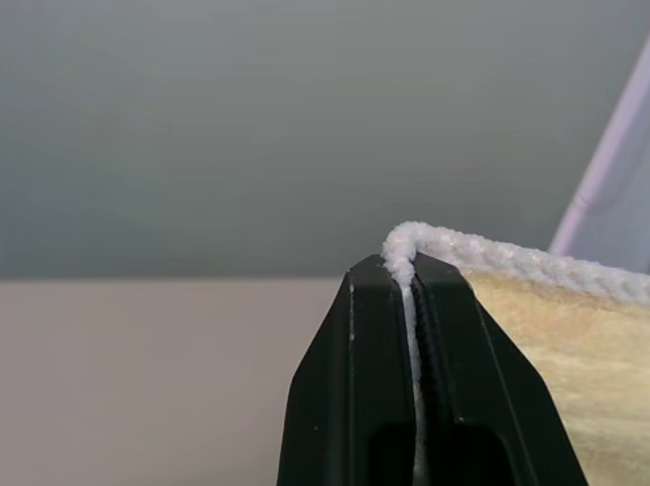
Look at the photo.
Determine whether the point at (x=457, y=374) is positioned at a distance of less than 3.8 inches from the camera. yes
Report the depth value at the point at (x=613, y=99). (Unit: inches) 29.5 inches
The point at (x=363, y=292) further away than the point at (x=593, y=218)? no
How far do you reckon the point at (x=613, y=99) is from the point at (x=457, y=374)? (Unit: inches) 32.5 inches
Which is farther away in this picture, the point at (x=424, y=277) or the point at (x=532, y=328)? the point at (x=532, y=328)
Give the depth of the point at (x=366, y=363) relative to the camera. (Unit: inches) 2.6 inches
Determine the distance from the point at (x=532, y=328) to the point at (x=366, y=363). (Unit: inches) 2.2 inches
